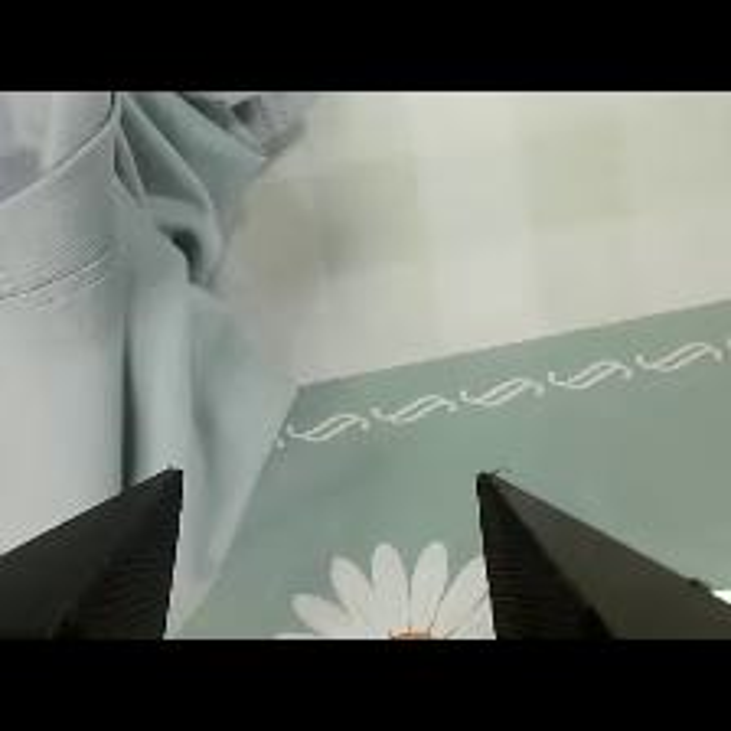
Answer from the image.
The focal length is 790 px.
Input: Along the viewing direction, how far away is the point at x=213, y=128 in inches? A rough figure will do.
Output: 11 in
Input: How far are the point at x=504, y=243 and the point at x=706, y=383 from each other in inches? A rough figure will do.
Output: 4 in
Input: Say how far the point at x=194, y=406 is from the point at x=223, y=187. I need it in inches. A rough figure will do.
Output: 3 in
